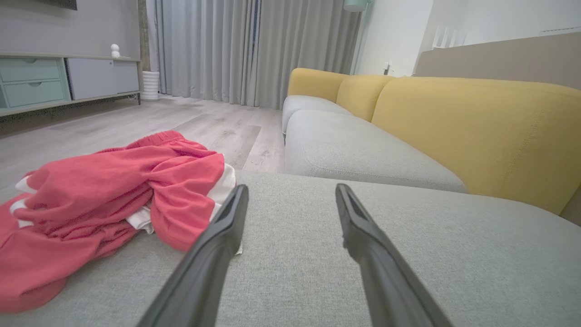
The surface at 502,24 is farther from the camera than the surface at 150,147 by 1.02 metres.
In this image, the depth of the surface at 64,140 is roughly 1.38 metres.
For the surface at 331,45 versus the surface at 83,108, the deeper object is the surface at 331,45.
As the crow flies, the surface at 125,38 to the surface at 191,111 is 1.22 metres.
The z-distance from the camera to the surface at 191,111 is 2.67 metres.
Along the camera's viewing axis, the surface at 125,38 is 2.61 metres out.
